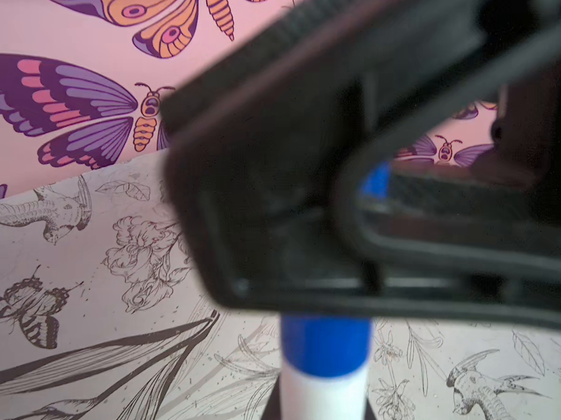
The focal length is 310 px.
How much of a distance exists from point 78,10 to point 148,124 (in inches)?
6.34

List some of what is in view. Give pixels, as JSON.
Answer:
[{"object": "blue collar", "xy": [326, 344]}]

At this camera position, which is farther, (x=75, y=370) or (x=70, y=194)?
(x=70, y=194)

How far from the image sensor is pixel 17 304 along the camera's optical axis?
33.3 cm

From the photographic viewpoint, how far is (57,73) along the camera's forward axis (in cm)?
39.9

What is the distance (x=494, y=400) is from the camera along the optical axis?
34.0 centimetres

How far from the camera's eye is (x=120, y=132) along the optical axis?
1.608ft

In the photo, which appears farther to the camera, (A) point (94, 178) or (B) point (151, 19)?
(A) point (94, 178)

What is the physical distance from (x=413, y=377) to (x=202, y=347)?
0.775 ft

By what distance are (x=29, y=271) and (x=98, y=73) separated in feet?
0.77

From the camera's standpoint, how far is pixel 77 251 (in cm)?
38.4

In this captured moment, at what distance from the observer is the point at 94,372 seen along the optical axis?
0.30 m

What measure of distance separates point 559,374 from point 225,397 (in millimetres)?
435

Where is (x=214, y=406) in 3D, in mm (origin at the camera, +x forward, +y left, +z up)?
(297, 59, -170)

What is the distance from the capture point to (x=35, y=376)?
29.3 centimetres

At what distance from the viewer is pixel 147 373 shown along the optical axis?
30.8 centimetres

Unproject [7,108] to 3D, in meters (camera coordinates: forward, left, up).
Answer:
(0.385, 0.299, 0.106)
